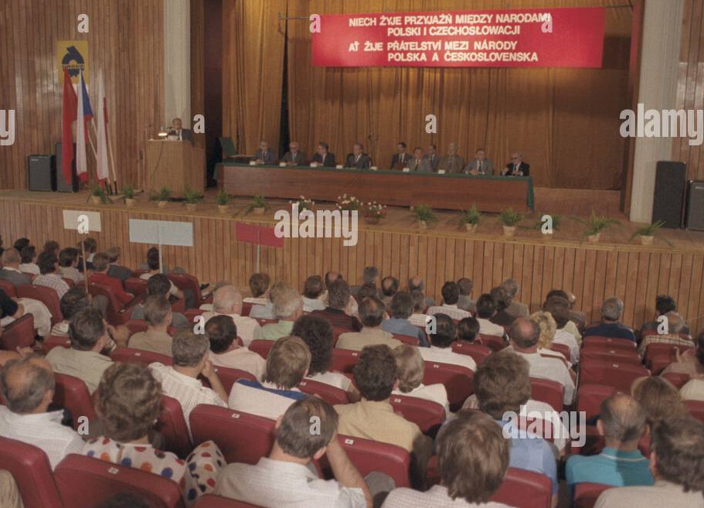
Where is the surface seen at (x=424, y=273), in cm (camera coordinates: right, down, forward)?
(85, 23, 843)

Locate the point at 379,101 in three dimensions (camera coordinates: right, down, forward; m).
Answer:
(0.53, -2.95, 13.91)

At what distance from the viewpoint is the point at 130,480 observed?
2231 millimetres

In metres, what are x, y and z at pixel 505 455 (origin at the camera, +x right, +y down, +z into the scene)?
(0.48, 0.63, 2.25)

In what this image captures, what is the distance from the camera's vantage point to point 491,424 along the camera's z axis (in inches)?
91.2

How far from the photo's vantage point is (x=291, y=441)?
2.37 m

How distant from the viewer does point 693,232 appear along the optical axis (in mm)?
8705

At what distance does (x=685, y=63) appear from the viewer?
9147 mm

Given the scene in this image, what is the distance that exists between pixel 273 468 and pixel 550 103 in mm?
11728

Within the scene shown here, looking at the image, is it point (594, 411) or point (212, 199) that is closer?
point (594, 411)

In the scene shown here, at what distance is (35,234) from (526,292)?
7.08m

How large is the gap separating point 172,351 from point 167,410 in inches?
17.7

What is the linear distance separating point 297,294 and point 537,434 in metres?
2.26

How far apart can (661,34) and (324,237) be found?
16.3 ft

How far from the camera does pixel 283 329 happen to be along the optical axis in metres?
4.62

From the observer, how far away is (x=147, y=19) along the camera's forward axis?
11.7m

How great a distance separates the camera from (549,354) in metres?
4.27

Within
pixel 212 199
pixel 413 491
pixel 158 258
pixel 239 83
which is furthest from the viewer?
pixel 239 83

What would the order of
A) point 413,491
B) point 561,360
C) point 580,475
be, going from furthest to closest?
point 561,360 > point 580,475 > point 413,491

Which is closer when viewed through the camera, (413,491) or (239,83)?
(413,491)

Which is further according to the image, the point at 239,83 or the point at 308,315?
the point at 239,83

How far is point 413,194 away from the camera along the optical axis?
9.91 metres

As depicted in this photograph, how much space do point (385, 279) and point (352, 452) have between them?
3804 millimetres
